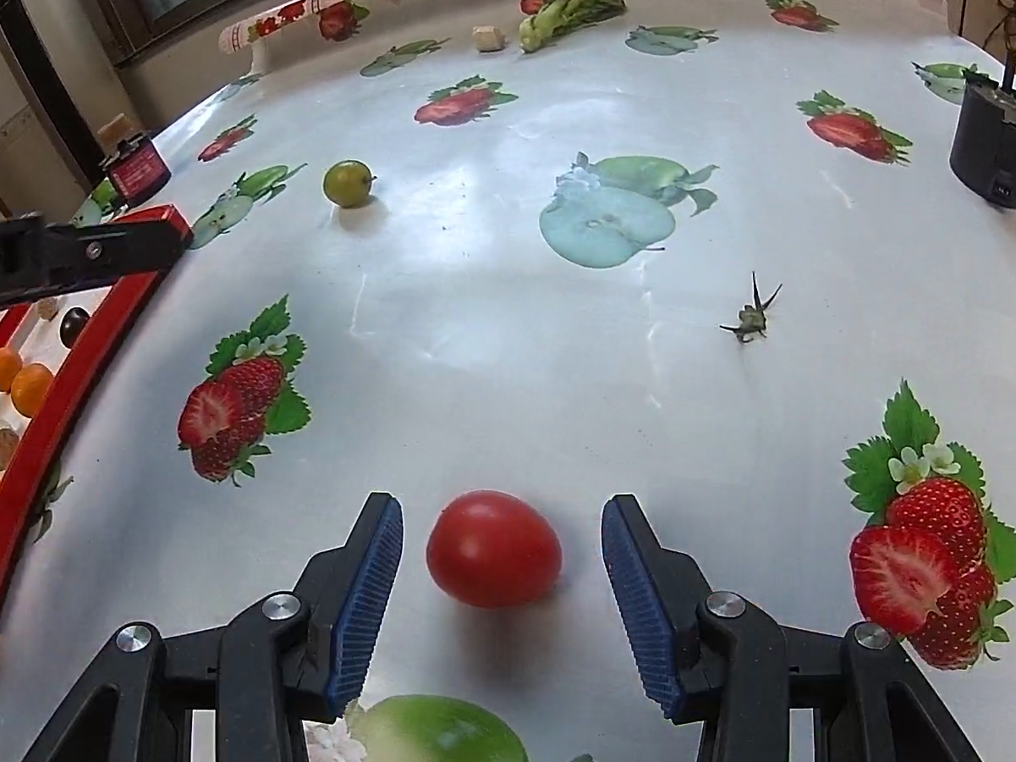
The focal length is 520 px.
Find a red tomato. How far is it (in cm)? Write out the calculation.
Location: (491, 548)
Edges: (437, 524), (554, 582)
Size in pixels = sqrt((554 - 437)^2 + (582 - 524)^2) = 131 px
True size: about 3.3 cm
Depth = focal length * true size / size in pixels = 520 * 3.3 / 131 = 13.1 cm
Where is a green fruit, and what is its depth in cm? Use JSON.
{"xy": [444, 753], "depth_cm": 11.0}
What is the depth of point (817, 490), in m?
0.130
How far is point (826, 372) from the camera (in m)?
0.152
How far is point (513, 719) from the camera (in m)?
0.114
